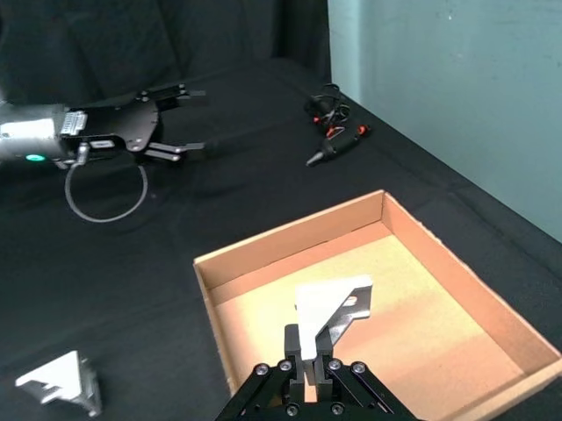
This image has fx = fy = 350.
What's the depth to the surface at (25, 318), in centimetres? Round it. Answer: 33 centimetres.
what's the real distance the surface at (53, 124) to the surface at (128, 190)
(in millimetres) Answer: 136 millimetres.
